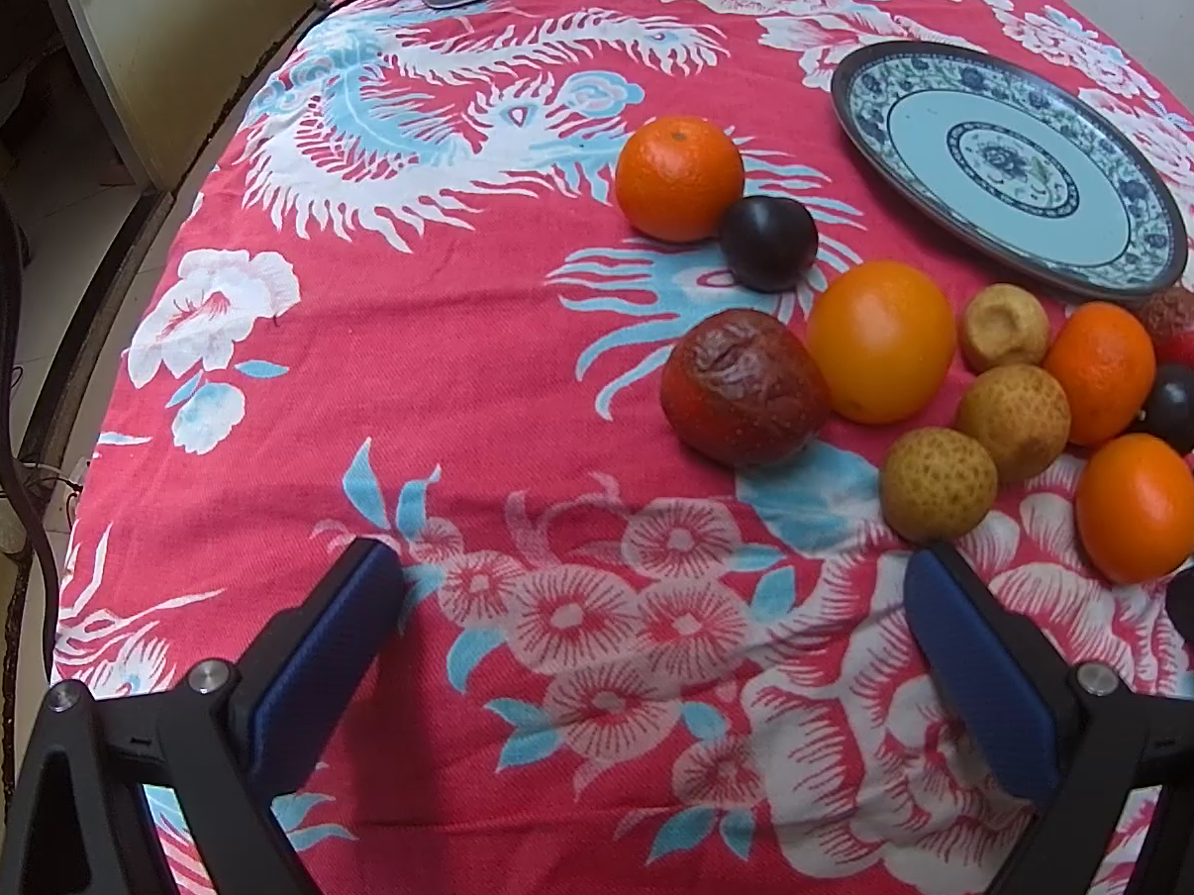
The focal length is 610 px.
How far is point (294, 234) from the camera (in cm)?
17.0
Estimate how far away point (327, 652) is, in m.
0.078
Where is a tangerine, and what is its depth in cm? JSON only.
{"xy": [1102, 355], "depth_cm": 10.7}
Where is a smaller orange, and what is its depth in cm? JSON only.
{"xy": [678, 168], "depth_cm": 14.2}
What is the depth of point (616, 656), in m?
0.102
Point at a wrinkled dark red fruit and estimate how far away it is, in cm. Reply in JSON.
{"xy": [745, 396], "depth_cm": 10.8}
